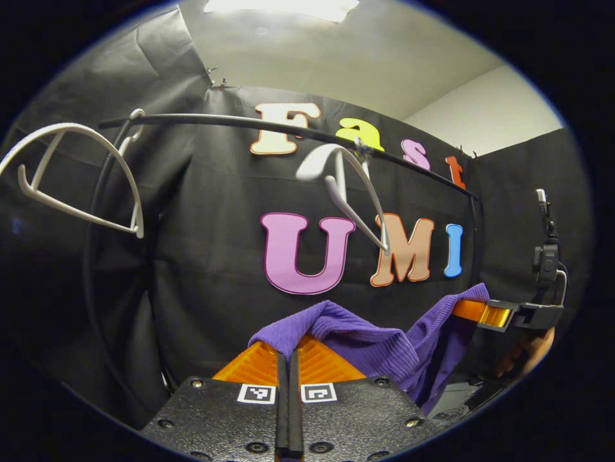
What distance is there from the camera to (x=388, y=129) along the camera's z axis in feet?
2.783

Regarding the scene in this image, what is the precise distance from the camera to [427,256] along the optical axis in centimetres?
74.1

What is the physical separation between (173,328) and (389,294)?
73.7 centimetres

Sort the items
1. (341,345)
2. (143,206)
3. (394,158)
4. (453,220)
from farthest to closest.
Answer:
(453,220)
(143,206)
(394,158)
(341,345)

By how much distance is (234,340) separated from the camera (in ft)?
1.672

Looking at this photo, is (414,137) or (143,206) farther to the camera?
(414,137)

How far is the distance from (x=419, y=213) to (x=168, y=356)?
43.16 inches

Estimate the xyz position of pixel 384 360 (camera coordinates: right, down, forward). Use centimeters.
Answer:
(6.4, 11.3, 12.2)

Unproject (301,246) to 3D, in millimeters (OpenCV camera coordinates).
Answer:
(-19, 56, 638)

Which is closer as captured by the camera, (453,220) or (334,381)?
(334,381)

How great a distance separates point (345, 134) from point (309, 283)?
666mm

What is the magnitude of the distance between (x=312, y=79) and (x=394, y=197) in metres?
1.752

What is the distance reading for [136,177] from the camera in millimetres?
347

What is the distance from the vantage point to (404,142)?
0.856m

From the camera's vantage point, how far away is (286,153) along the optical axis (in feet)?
2.184

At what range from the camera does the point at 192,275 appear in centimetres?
49.9

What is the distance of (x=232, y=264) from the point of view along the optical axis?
55.4cm
